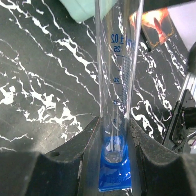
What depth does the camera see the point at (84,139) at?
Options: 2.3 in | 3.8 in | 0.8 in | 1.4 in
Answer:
3.8 in
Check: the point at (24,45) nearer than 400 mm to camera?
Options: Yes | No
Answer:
Yes
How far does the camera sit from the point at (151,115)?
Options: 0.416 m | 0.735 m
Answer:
0.416 m
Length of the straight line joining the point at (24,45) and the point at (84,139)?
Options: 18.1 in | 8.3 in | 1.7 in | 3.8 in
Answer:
8.3 in
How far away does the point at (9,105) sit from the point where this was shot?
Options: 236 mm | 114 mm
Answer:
236 mm
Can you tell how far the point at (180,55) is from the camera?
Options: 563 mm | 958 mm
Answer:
563 mm
